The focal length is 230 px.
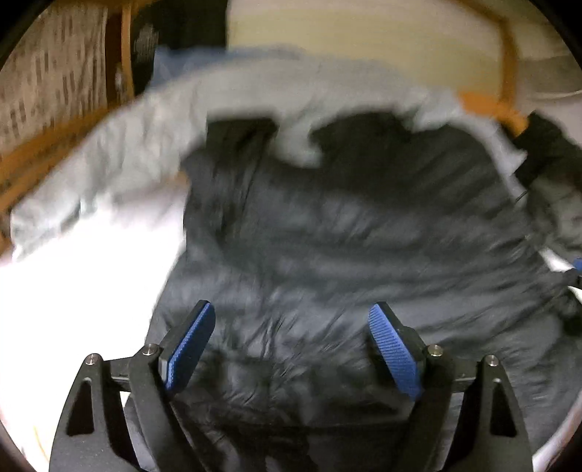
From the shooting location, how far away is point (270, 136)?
41.9cm

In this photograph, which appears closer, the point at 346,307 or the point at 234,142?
the point at 346,307

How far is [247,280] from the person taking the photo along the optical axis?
0.613ft

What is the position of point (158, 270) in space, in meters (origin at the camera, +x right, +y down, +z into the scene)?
(-0.148, 0.038, 0.219)

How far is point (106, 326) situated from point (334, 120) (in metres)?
0.530

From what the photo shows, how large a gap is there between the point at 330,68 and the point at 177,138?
1.756ft

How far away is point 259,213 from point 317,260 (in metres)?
0.089

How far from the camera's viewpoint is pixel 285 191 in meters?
0.261

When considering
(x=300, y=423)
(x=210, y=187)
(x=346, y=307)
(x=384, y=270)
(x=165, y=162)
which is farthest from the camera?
(x=165, y=162)

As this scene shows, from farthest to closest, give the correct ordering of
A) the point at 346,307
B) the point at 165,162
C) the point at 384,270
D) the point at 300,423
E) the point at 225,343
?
1. the point at 165,162
2. the point at 384,270
3. the point at 346,307
4. the point at 225,343
5. the point at 300,423

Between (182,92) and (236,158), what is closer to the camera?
(236,158)

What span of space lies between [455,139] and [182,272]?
42.9 cm

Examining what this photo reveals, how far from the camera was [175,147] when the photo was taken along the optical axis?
0.448 m

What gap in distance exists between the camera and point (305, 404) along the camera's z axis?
0.103 m

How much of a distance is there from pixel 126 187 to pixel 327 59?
0.756 metres

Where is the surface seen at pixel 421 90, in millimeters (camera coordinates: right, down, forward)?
(427, -482, 532)

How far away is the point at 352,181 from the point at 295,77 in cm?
40.2

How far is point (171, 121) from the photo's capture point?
46.3 centimetres

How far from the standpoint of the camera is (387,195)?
30.7 cm

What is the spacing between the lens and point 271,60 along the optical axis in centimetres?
54.8

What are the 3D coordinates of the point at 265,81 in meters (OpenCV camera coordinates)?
(-0.069, -0.416, 0.501)

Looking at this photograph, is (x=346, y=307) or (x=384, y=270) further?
(x=384, y=270)

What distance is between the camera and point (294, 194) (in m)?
0.259
